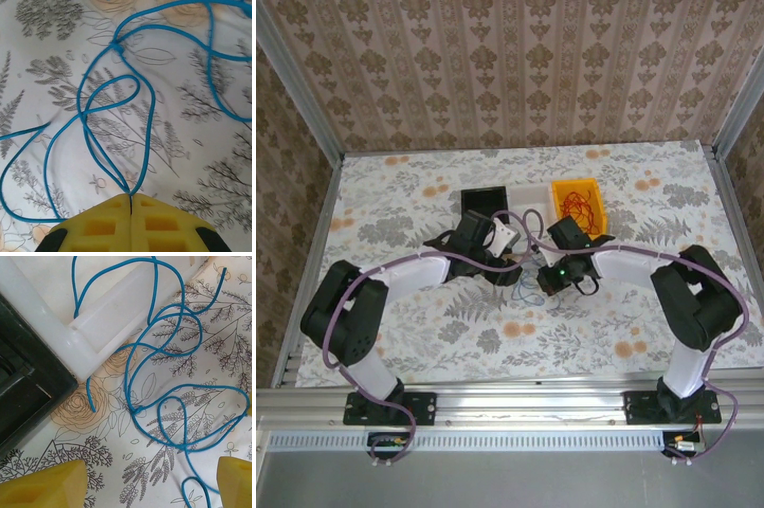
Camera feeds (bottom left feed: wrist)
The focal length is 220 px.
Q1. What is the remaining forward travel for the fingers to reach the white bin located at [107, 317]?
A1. Approx. 48 mm.

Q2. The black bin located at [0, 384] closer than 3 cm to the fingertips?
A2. No.

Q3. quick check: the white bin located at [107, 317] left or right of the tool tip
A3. Going by the photo, left.

